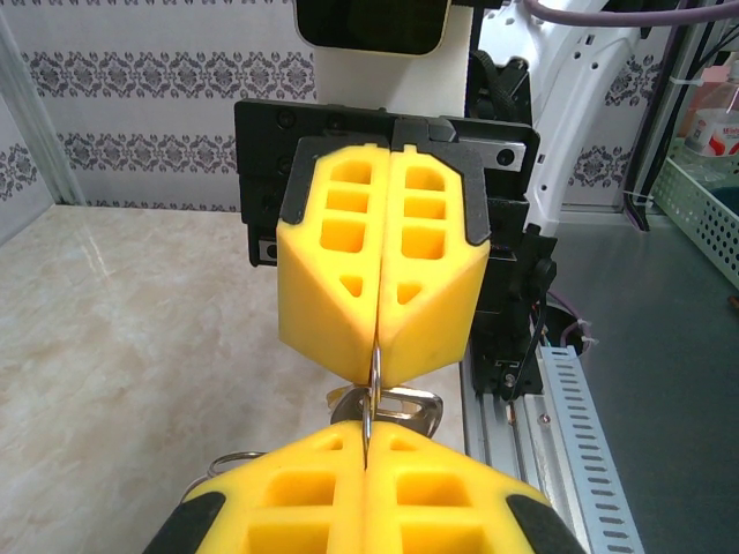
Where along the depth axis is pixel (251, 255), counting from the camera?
17.7 cm
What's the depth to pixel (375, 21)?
12.8 cm
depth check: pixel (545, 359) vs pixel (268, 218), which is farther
Pixel (545, 359)
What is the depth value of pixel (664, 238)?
68.3 cm
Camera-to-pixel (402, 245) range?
10.8 cm
